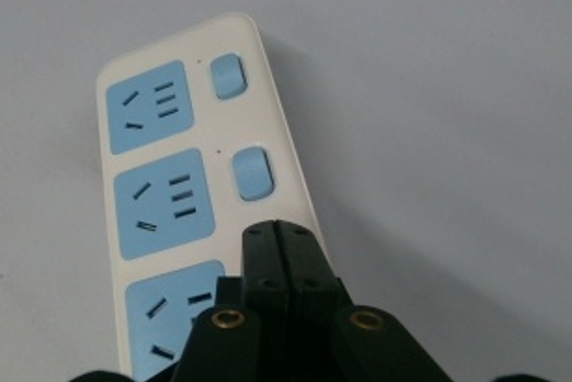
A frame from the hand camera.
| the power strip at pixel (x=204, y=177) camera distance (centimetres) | 14 |
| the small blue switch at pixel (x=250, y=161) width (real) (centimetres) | 1 |
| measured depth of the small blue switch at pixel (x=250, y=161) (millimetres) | 134 |
